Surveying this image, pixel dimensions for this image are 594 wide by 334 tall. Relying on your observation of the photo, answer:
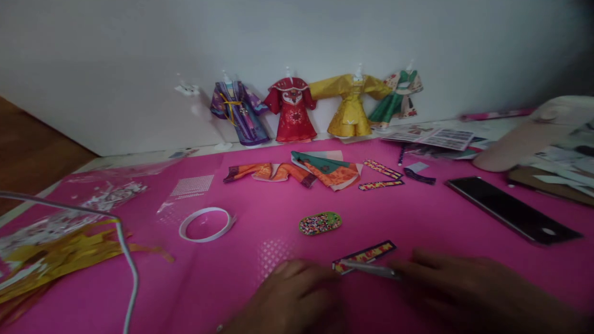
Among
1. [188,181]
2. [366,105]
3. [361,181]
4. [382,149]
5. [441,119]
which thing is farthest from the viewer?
[441,119]

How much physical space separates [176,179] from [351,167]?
449 mm

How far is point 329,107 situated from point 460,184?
0.445 metres

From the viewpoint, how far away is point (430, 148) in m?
0.390

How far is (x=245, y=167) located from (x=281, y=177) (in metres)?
0.117

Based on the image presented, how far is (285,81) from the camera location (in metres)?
0.386

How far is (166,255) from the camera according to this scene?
24.4 centimetres

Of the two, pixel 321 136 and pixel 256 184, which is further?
pixel 321 136

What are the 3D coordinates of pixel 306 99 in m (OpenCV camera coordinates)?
(0.028, -0.265, 0.443)

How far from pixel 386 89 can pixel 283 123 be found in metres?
0.337

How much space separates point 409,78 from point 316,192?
0.498 m

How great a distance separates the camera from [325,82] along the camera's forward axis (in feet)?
1.342

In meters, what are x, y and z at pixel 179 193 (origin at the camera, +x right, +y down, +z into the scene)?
(-0.273, 0.082, 0.362)

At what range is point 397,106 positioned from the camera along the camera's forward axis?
472 mm

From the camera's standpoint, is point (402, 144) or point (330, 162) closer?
point (330, 162)

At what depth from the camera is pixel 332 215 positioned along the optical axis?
27.5 cm

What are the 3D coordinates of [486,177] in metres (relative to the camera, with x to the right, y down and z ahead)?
(0.438, 0.032, 0.320)

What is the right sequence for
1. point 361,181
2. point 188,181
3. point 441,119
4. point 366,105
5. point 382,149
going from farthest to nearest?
point 441,119, point 366,105, point 382,149, point 188,181, point 361,181

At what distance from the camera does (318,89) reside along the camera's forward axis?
424mm

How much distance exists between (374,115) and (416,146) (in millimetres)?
204

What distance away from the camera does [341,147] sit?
1.576 feet

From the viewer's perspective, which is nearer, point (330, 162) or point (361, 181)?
point (361, 181)

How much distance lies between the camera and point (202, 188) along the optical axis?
1.207ft
